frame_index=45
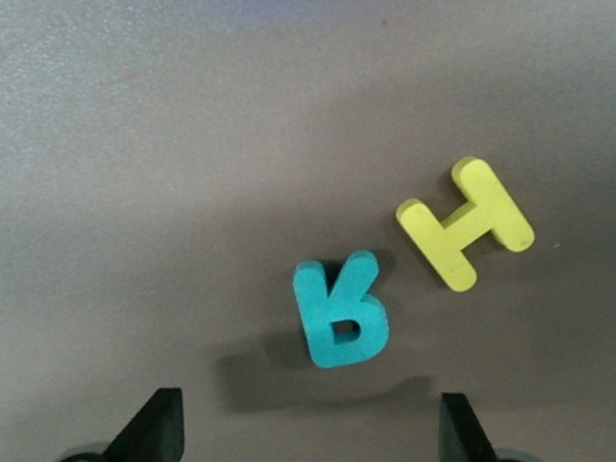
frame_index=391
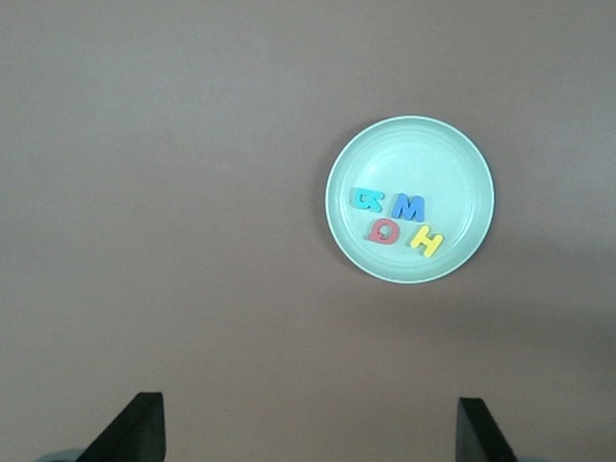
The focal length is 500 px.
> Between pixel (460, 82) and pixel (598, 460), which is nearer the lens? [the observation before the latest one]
Pixel (460, 82) is closer.
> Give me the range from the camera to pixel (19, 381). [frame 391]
68.9 cm, roughly.
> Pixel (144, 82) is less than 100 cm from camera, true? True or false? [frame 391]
true
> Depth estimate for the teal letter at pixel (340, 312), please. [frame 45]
About 14.8 cm.
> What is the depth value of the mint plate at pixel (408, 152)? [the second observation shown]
Estimated at 59.7 cm.
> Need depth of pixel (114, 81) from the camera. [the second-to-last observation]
It's roughly 14.0 cm from the lens.
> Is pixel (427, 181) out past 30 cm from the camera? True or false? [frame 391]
true
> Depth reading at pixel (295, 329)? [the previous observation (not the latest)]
Approximately 15.9 cm.
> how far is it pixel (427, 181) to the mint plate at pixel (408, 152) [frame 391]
roughly 4.3 cm
